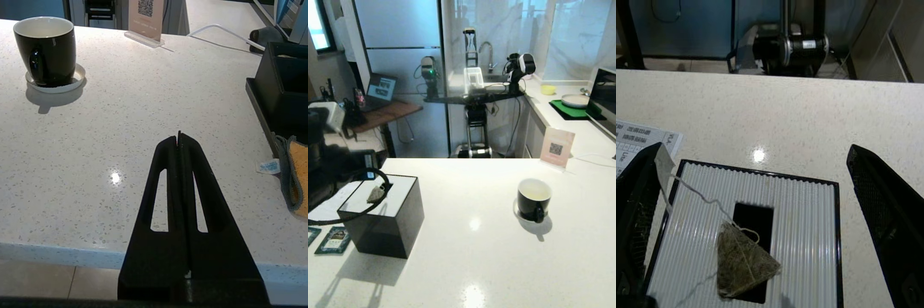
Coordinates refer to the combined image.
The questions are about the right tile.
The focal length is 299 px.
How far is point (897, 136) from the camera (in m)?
0.452
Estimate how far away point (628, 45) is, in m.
1.536
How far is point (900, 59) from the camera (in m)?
1.211
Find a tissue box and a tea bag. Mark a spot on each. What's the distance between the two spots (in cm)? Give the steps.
Tissue box: at (805, 256), depth ≈ 21.5 cm
Tea bag: at (745, 262), depth ≈ 20.5 cm
Gap across the image ≈ 4.4 cm
Depth gap = 21.5 - 20.5 = 1.0 cm
Distance = √(gap across the image² + depth gap²) = √(4.4² + 1.0²) = 4.5 cm
